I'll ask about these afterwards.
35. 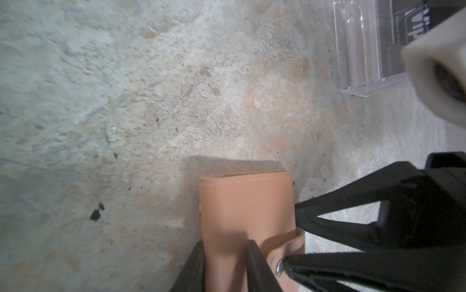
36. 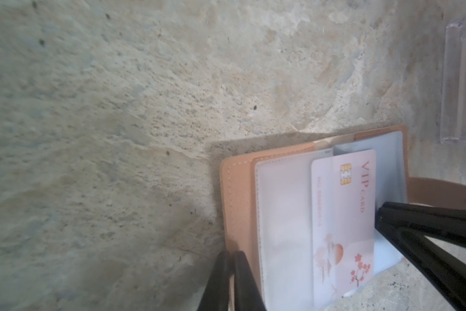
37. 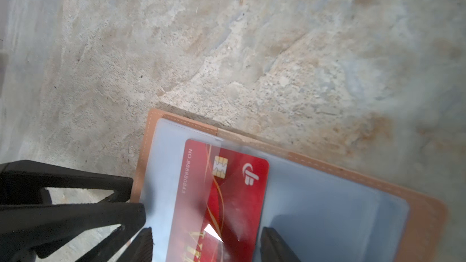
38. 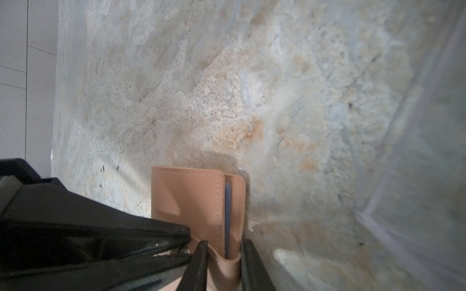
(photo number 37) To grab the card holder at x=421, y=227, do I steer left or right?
right
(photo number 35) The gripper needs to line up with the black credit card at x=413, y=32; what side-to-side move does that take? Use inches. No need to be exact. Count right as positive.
+7
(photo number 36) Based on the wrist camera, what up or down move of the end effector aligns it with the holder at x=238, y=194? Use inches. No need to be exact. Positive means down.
-1
